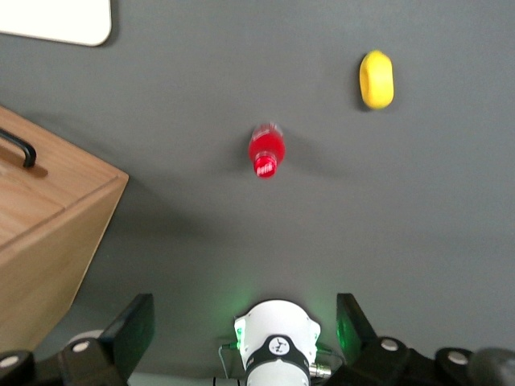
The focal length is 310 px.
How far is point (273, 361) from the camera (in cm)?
53.4
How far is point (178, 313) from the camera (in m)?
0.687
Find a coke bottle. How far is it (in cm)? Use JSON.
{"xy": [265, 149], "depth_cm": 39.9}
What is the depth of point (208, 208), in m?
0.591
